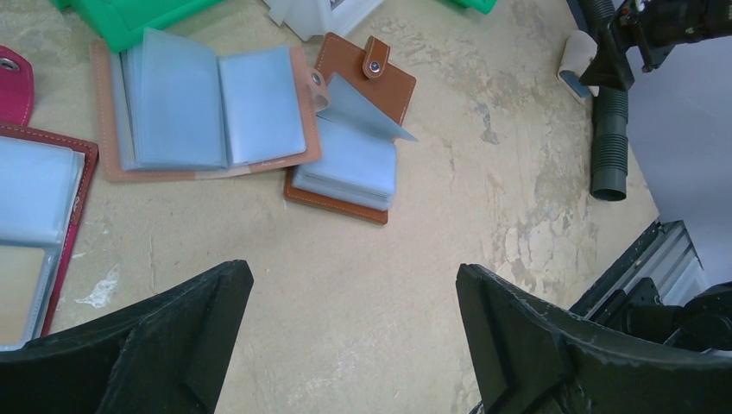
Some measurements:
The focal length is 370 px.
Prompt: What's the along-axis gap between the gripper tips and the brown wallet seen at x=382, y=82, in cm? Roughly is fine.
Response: 25 centimetres

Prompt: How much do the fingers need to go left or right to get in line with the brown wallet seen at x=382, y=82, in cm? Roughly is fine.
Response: right 2 centimetres

